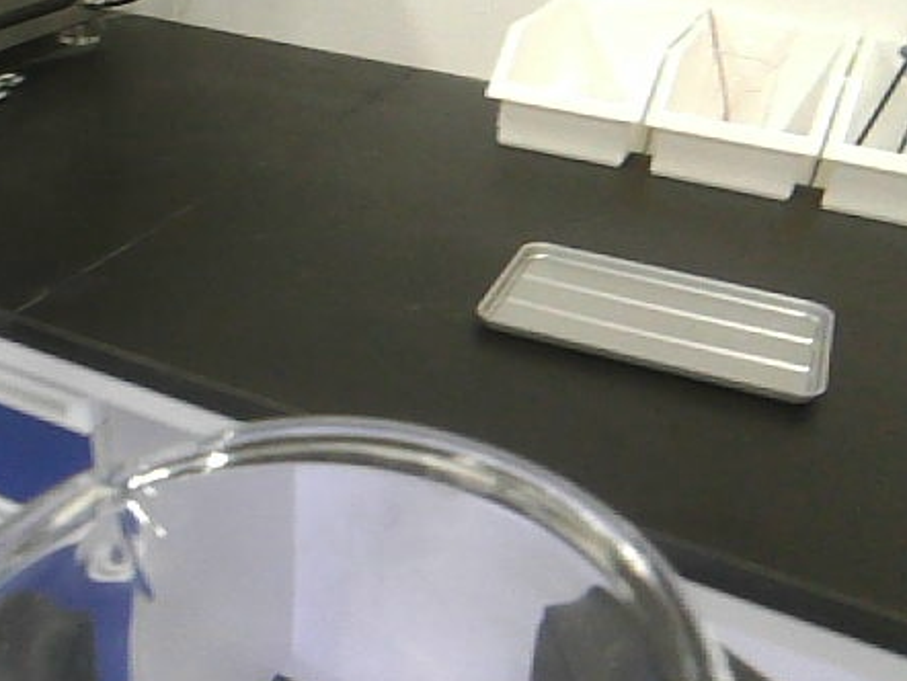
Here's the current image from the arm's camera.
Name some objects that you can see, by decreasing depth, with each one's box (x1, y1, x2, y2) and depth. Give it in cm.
small metal object: [57, 18, 103, 47]; 130.8 cm
white plastic bin: [646, 10, 856, 199]; 105.3 cm
silver metal tray: [478, 242, 833, 402]; 74.2 cm

